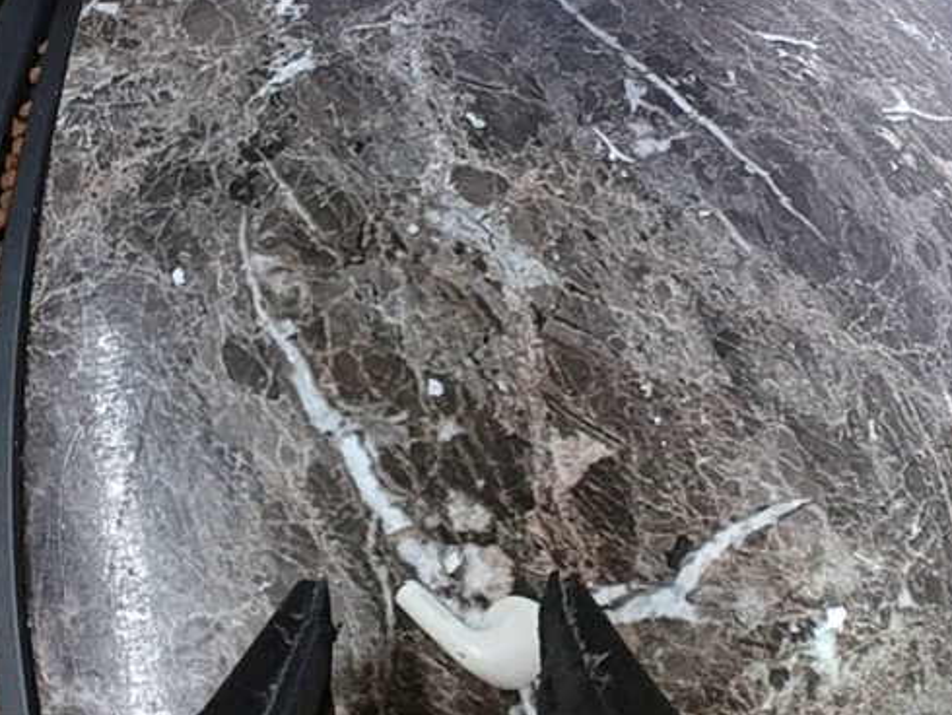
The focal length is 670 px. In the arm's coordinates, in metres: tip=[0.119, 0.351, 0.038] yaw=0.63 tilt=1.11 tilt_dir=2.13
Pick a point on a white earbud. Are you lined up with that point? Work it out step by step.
White earbud: pixel (498, 653)
Where the gripper would land if lowered straight down: (416, 632)
Offset right in the picture: about 0.016 m
Offset up in the picture: about -0.005 m
Picture right, in the arm's axes = (cos(yaw), sin(yaw)) = (cos(0.63), sin(0.63)) = (0.808, 0.589)
Picture up, in the arm's axes = (-sin(yaw), cos(yaw)) = (-0.589, 0.808)
Move = offset right * picture right + offset up * picture up = 0.016 * (0.808, 0.589) + (-0.005) * (-0.589, 0.808) = (0.016, 0.005) m
New position = tip + move = (0.119, 0.351) + (0.016, 0.005) = (0.135, 0.356) m
Distance to move = sqrt(0.016^2 + 0.005^2) = 0.017 m
Lined up (within 0.02 m)? 0.017 < 0.02, so yes
